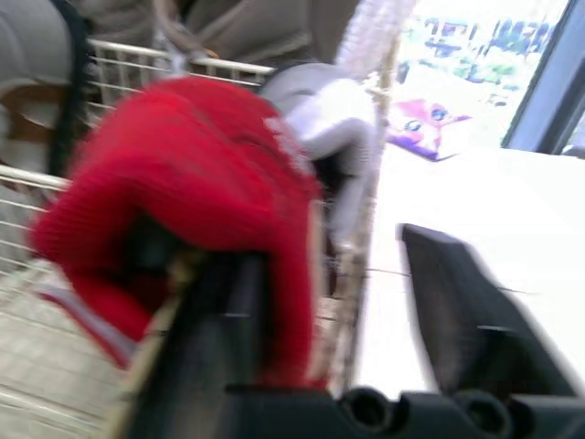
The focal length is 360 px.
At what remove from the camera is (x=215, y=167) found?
70 mm

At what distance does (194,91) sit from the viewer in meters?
0.090

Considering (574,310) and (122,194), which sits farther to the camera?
(574,310)

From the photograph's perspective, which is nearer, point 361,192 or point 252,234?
point 252,234

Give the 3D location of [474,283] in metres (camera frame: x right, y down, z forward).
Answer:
(0.037, 0.014, 0.071)

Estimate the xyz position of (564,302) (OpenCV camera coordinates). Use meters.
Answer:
(0.223, 0.070, 0.286)

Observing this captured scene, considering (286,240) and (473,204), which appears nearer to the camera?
(286,240)

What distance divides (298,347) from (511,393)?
44 millimetres

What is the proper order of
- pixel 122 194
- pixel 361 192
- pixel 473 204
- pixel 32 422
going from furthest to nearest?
1. pixel 473 204
2. pixel 32 422
3. pixel 361 192
4. pixel 122 194

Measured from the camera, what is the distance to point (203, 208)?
6.5 centimetres

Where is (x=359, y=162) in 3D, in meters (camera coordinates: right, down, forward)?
(0.026, -0.020, 0.131)

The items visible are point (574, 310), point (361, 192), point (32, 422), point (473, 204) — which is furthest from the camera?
point (473, 204)

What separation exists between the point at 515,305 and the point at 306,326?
0.043m

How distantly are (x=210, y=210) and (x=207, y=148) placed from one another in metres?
0.014

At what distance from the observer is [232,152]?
3.00 inches

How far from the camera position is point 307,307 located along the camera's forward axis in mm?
82

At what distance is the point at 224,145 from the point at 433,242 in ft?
0.170

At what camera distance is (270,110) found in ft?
0.328

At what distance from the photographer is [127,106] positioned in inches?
3.39

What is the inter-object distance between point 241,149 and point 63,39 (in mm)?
165

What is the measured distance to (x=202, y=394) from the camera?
0.232 ft

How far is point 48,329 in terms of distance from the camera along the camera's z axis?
248 mm

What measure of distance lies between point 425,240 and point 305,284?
31 mm
